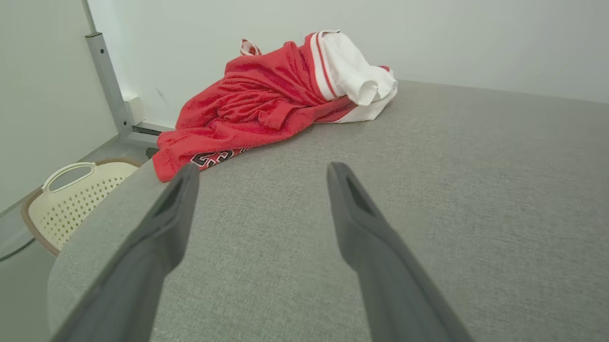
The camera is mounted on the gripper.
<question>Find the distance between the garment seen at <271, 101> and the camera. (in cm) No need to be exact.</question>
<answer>36</answer>
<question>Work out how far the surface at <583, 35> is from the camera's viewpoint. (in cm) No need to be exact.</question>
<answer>58</answer>
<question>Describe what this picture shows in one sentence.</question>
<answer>A crumpled red and white garment lies at the back of a grey table against a pale wall, with a cream basket beside the table on the left and two dark gripper fingers in the foreground.</answer>
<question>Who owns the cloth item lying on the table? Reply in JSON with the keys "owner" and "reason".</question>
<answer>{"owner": null, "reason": "The photo doesn't show who owns it, so I can't tell."}</answer>
